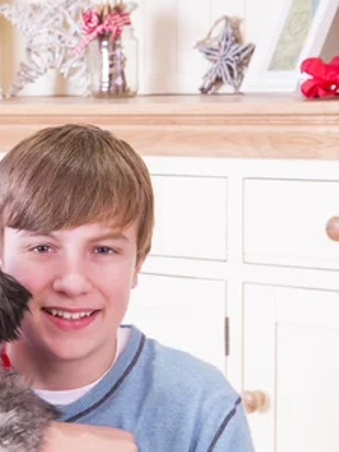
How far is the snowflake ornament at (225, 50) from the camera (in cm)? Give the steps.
Edges: (233, 16), (233, 92)
Actual size: about 21.0 cm
Apparent size = 92 - 16 = 76 px
Focal length: about 1180 px
Depth = focal length * actual size / apparent size = 1180 * 21.0 / 76 = 326.1 cm
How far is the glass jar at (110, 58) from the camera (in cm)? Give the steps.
Edges: (125, 26), (125, 98)
Actual size: about 19.7 cm
Apparent size = 98 - 26 = 72 px
Depth = focal length * actual size / apparent size = 1180 * 19.7 / 72 = 322.9 cm
